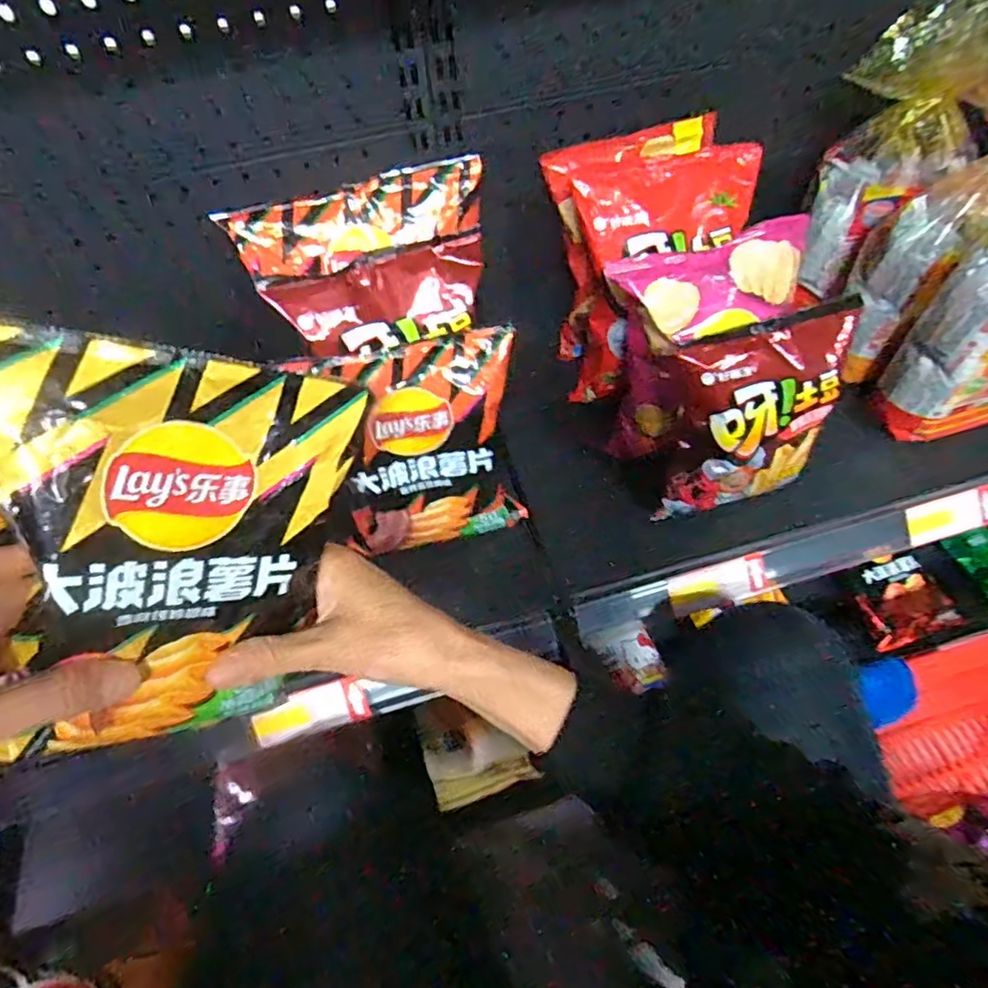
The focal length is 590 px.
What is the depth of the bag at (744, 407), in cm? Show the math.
Endpoints: (858, 299), (655, 519)
True span ≈ 24.6 cm
Span in the image = sqrt((858 - 655)^2 + (519 - 299)^2) = 299 px
Distance from the camera = focal length * true span / span in the image = 590 * 24.6 / 299 = 48.5 cm
